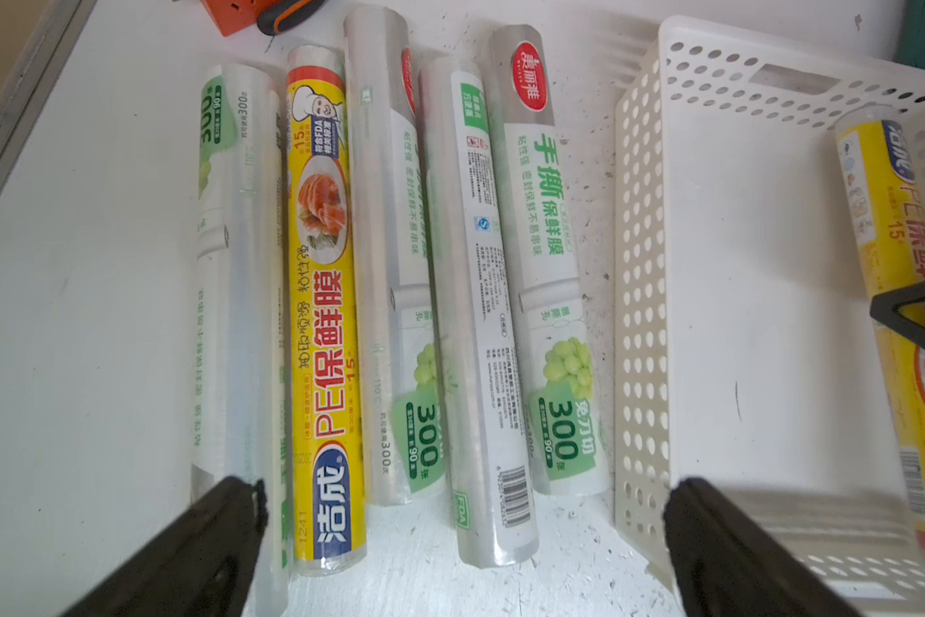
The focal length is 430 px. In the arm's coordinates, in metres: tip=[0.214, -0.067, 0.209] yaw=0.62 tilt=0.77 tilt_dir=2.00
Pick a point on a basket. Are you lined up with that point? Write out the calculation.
Basket: pixel (748, 389)
Going straight down, the gripper lands at: (414, 431)
Gap right in the picture: about 0.255 m
Gap up in the picture: about 0.020 m
Picture right, in the arm's axes = (cos(yaw), sin(yaw)) = (cos(0.62), sin(0.62)) = (0.814, 0.581)
Picture up, in the arm's axes = (-sin(yaw), cos(yaw)) = (-0.581, 0.814)
Move = gap right * picture right + gap up * picture up = 0.255 * (0.814, 0.581) + 0.020 * (-0.581, 0.814) = (0.196, 0.164) m
Target = tip + move = (0.214, -0.067) + (0.196, 0.164) = (0.410, 0.097) m
Distance to move = sqrt(0.196^2 + 0.164^2) = 0.256 m
Lined up (within 0.02 m)? 0.256 >= 0.02, so no
